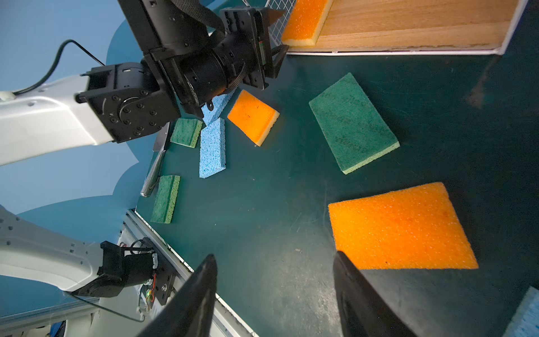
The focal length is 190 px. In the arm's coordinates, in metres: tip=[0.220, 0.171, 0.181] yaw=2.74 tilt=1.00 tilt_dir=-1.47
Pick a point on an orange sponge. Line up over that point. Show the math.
Orange sponge: pixel (397, 229)
Spot straight below the gripper: (353, 250)
Offset right in the picture ≈ 0.046 m
Offset up in the picture ≈ 0.020 m
Picture right, in the arm's axes = (cos(yaw), sin(yaw)) = (cos(2.74), sin(2.74)) = (-0.920, 0.391)
Picture up, in the arm's axes = (-sin(yaw), cos(yaw)) = (-0.391, -0.920)
Move = offset right * picture right + offset up * picture up = 0.046 * (-0.920, 0.391) + 0.020 * (-0.391, -0.920) = (-0.050, 0.000) m
Goal = tip + move = (0.220, 0.171) + (-0.050, 0.000) = (0.170, 0.171) m
Length of the move = sqrt((-0.050)^2 + 0.000^2) = 0.050 m
Lined up before the move (within 0.02 m)? 0.050 >= 0.02, so no
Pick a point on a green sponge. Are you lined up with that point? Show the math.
Green sponge: pixel (360, 138)
Spot straight below the gripper: (353, 250)
Offset right in the picture ≈ 0.026 m
Offset up in the picture ≈ 0.121 m
Picture right, in the arm's axes = (cos(yaw), sin(yaw)) = (cos(2.74), sin(2.74)) = (-0.920, 0.391)
Picture up, in the arm's axes = (-sin(yaw), cos(yaw)) = (-0.391, -0.920)
Move = offset right * picture right + offset up * picture up = 0.026 * (-0.920, 0.391) + 0.121 * (-0.391, -0.920) = (-0.071, -0.101) m
Goal = tip + move = (0.220, 0.171) + (-0.071, -0.101) = (0.149, 0.070) m
Length of the move = sqrt((-0.071)^2 + (-0.101)^2) = 0.123 m
Lined up (within 0.02 m)? 0.123 >= 0.02, so no
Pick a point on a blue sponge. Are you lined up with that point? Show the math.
Blue sponge: pixel (212, 135)
Spot straight below the gripper: (353, 250)
Offset right in the picture ≈ -0.292 m
Offset up in the picture ≈ 0.224 m
Picture right, in the arm's axes = (cos(yaw), sin(yaw)) = (cos(2.74), sin(2.74)) = (-0.920, 0.391)
Picture up, in the arm's axes = (-sin(yaw), cos(yaw)) = (-0.391, -0.920)
Move = offset right * picture right + offset up * picture up = -0.292 * (-0.920, 0.391) + 0.224 * (-0.391, -0.920) = (0.181, -0.320) m
Goal = tip + move = (0.220, 0.171) + (0.181, -0.320) = (0.401, -0.149) m
Length of the move = sqrt(0.181^2 + (-0.320)^2) = 0.368 m
Lined up (within 0.02 m)? 0.368 >= 0.02, so no
